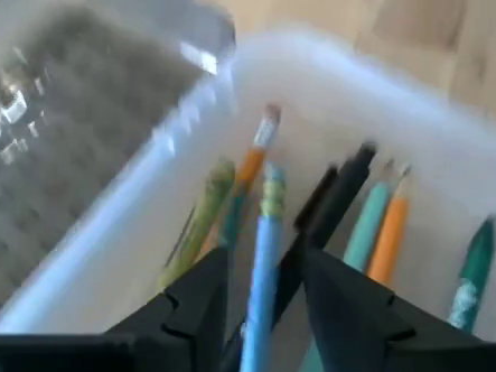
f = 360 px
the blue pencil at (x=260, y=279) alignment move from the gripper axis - left by 0.3 cm, down by 0.6 cm
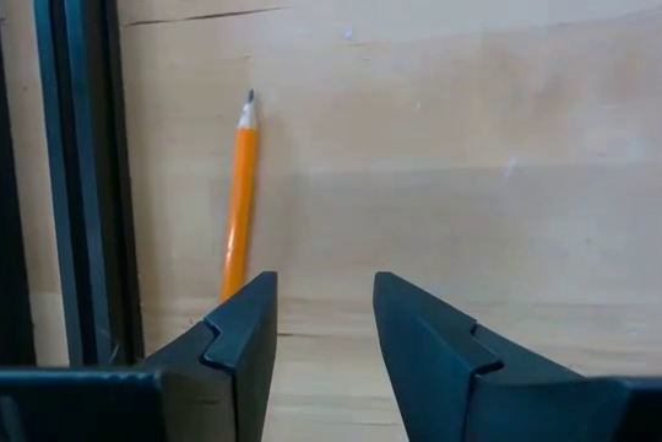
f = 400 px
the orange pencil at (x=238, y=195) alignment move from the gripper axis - left by 3.2 cm, up by 1.3 cm
